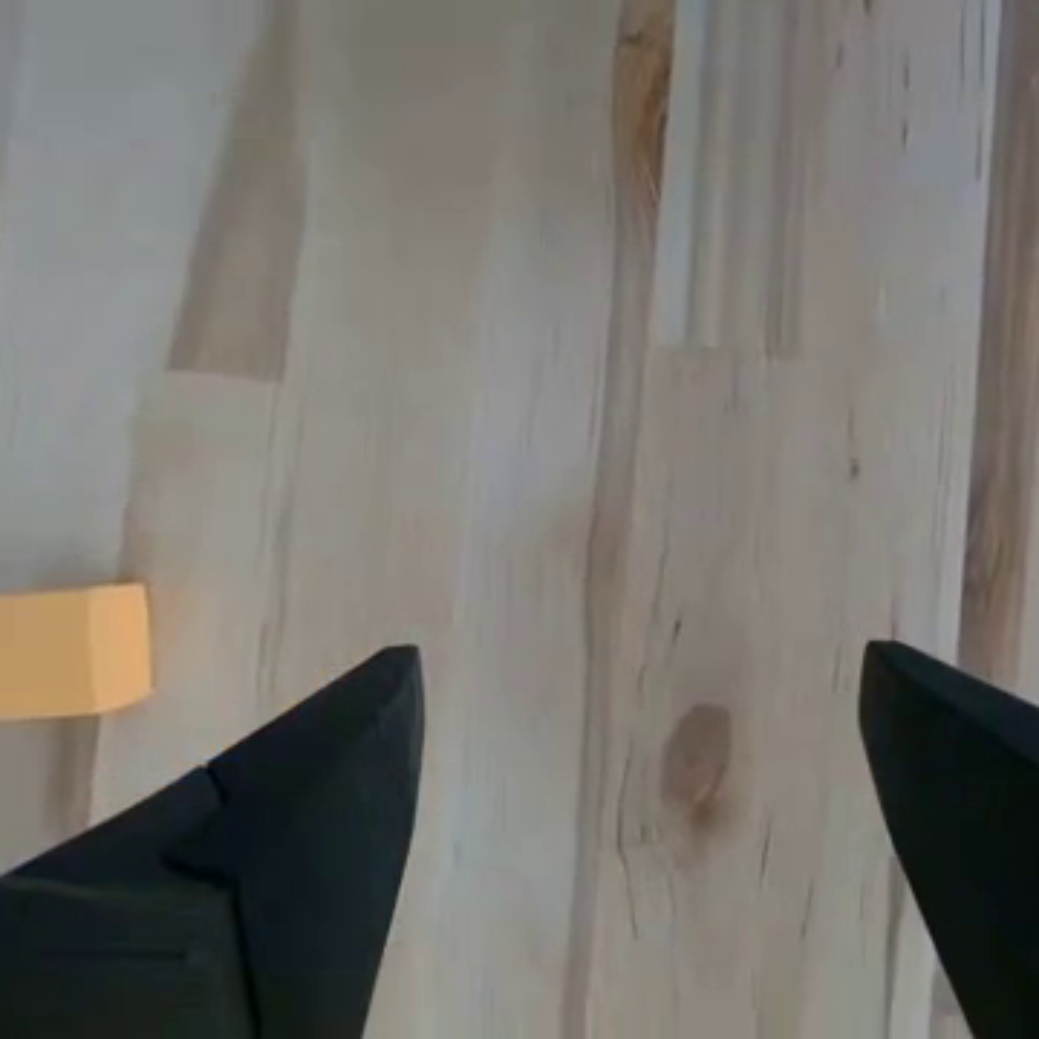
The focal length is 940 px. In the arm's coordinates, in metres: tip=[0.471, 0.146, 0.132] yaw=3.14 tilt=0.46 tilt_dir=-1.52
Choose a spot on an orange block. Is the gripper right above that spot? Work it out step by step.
Orange block: pixel (56, 645)
Spot straight below the gripper: (619, 642)
Error right in the picture: about -0.129 m
Error up in the picture: about 0.000 m
Picture right, in the arm's axes = (cos(yaw), sin(yaw)) = (cos(3.14), sin(3.14)) = (-1.000, 0.002)
Picture up, in the arm's axes = (-sin(yaw), cos(yaw)) = (-0.002, -1.000)
Move = error right * picture right + error up * picture up = -0.129 * (-1.000, 0.002) + 0.000 * (-0.002, -1.000) = (0.129, 0.000) m
New position = tip + move = (0.471, 0.146) + (0.129, 0.000) = (0.600, 0.146) m
Distance to move = sqrt(0.129^2 + 0.000^2) = 0.129 m
Lined up (within 0.02 m)? 0.129 >= 0.02, so no
